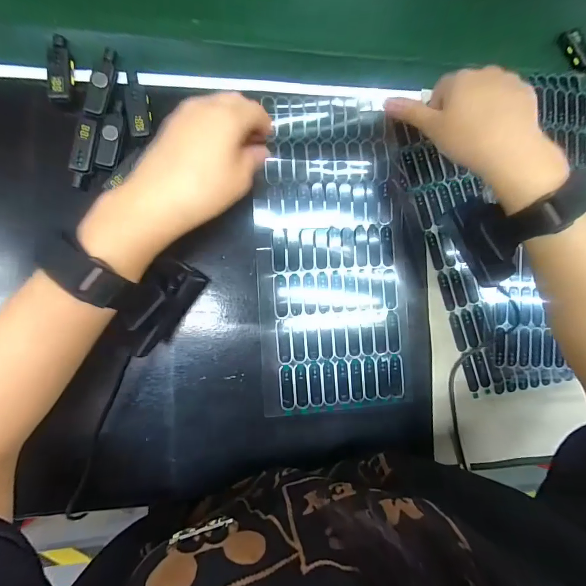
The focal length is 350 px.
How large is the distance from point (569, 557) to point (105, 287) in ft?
0.89

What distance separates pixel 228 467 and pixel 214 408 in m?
0.05

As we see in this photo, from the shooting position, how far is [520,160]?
0.24 metres

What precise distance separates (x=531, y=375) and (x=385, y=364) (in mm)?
154

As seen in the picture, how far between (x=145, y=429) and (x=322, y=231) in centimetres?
23.3

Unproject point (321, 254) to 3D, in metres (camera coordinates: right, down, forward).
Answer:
(0.026, -0.036, 0.326)

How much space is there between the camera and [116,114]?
294mm

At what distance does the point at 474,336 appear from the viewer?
34.7 centimetres

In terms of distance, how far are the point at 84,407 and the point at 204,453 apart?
0.348 ft

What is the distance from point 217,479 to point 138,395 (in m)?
0.10

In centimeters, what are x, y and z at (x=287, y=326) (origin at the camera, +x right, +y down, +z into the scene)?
(-0.5, 3.0, 32.1)

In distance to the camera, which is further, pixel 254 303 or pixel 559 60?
pixel 559 60

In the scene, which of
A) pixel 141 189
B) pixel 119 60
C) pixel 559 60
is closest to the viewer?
pixel 141 189

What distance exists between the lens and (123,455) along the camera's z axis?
0.961ft

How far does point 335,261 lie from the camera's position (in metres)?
0.33

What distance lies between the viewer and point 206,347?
31.2 centimetres

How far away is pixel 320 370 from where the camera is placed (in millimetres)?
325

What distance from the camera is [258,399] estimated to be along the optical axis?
316mm

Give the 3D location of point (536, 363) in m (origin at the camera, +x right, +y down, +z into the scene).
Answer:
(0.243, 0.070, 0.351)

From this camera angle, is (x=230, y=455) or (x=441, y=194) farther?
(x=441, y=194)

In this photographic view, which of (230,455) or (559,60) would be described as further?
(559,60)

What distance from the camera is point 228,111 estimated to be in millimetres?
209

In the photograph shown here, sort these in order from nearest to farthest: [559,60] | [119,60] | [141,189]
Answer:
[141,189], [119,60], [559,60]
